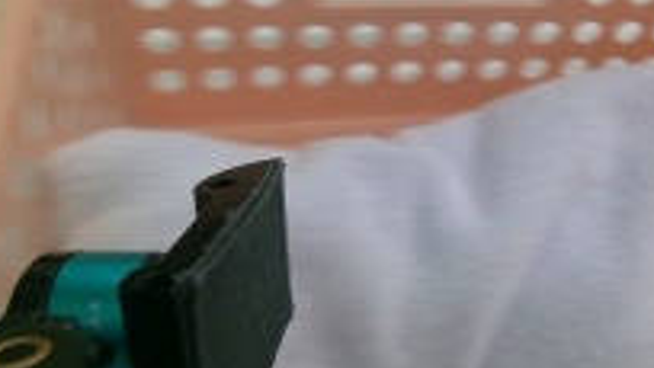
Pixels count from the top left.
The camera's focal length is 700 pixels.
point column 440, row 52 depth value ... 23cm
point column 184, row 184 depth value ... 20cm
point column 504, row 184 depth value ... 21cm
